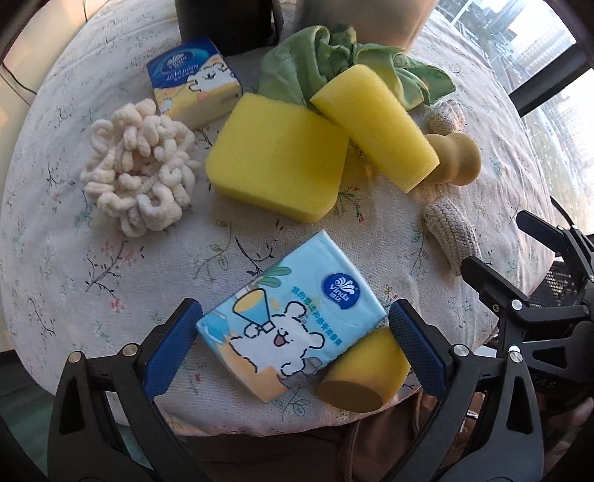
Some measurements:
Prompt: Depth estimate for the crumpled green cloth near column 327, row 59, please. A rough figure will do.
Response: The camera sees the crumpled green cloth near column 327, row 59 at a depth of 112 mm.

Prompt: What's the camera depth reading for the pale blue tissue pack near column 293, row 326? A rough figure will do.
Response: From the look of it, the pale blue tissue pack near column 293, row 326 is 94 mm from the camera.

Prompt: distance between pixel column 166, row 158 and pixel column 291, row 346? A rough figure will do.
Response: Going straight from pixel column 166, row 158 to pixel column 291, row 346 covers 105 mm.

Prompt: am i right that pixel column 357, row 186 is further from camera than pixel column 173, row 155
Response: Yes.

